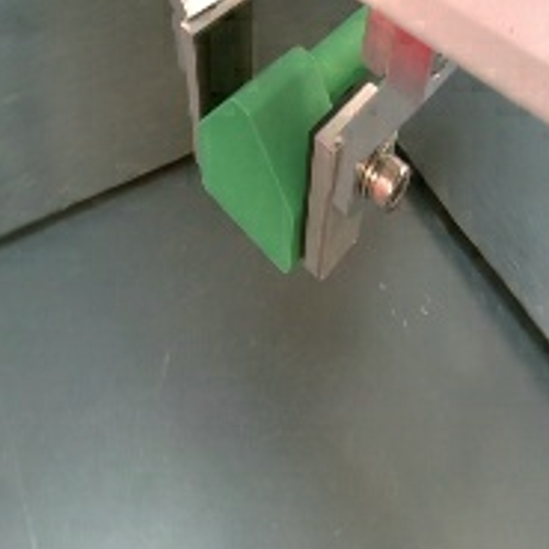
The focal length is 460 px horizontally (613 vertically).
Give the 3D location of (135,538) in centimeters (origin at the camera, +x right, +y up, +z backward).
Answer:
(-5.9, -8.5, -19.3)

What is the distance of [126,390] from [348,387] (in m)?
0.110

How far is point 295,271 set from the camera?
26.1cm

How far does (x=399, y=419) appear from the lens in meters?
0.228

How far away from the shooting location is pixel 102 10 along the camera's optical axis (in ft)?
0.820

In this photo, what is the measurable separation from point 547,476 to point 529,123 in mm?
139

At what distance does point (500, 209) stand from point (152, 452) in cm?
20.8

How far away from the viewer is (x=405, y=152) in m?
0.303

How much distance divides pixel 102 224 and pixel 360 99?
0.194 m

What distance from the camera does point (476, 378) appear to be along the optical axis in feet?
0.794

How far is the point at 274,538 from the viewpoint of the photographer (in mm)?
199

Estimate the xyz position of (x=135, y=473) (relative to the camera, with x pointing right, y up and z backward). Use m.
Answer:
(-0.063, -0.067, -0.205)

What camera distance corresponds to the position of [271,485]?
8.21 inches

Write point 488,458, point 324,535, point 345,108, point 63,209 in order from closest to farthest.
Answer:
point 345,108 → point 324,535 → point 488,458 → point 63,209

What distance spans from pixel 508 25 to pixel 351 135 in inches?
1.72

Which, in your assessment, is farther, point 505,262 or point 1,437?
point 505,262

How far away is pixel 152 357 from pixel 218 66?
0.131m

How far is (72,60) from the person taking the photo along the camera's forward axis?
0.247 meters

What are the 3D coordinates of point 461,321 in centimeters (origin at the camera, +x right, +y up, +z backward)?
(10.1, -1.9, -25.6)

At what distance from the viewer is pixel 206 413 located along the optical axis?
8.65 inches

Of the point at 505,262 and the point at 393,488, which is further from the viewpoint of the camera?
the point at 505,262

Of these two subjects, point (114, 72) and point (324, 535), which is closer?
point (324, 535)

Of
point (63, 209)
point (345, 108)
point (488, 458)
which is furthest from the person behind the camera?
point (63, 209)
